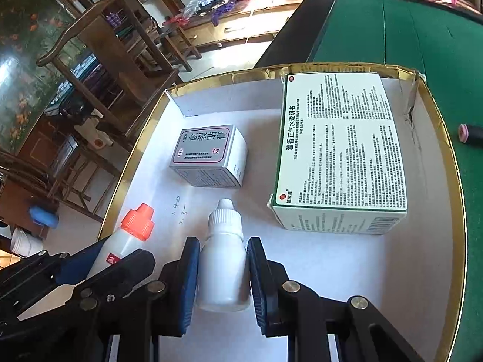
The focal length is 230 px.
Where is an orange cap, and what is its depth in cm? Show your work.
Position in the image: (138, 223)
Edges: (127, 212), (153, 227)
Size in the image = √((153 − 127)² + (227 − 212)²) = 30 px
Physical size ≈ 1.9 cm
Depth = focal length × physical size / size in the image = 230 × 1.9 / 30 = 14.6 cm
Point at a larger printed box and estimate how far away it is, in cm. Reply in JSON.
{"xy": [339, 166], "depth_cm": 10.2}
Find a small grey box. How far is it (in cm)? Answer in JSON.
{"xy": [210, 156], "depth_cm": 14.7}
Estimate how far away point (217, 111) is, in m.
0.206
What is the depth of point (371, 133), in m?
0.101
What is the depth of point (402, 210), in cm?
8.0
